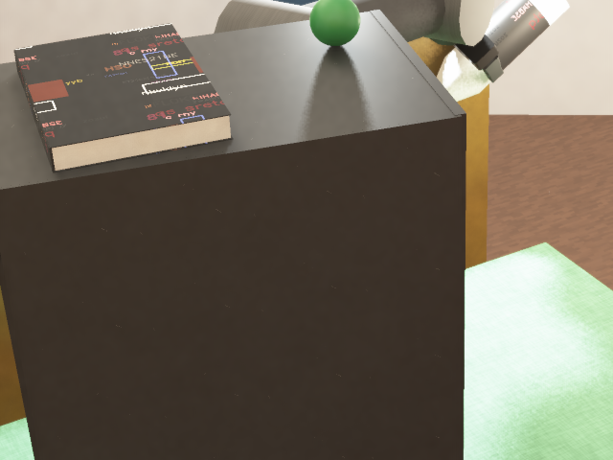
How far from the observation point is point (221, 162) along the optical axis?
1220 millimetres

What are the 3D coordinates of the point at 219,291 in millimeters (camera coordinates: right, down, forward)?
(-82, 58, 1286)

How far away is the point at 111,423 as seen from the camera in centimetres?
132.9

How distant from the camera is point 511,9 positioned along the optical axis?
204.1cm

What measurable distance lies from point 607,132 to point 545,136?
0.20m

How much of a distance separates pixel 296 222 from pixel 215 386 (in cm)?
19.1

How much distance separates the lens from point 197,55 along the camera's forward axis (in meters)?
1.42

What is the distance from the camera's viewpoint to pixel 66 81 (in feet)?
4.30

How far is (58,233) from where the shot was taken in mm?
1215

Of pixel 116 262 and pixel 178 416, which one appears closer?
pixel 116 262

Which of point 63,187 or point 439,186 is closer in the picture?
point 63,187

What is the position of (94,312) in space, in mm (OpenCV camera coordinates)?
(-197, 77, 1264)

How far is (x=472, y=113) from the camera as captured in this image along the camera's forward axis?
2.18m

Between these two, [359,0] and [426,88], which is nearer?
[426,88]

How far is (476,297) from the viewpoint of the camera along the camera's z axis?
6.576 ft

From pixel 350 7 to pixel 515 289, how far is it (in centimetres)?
75.1

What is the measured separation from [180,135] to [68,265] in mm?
156
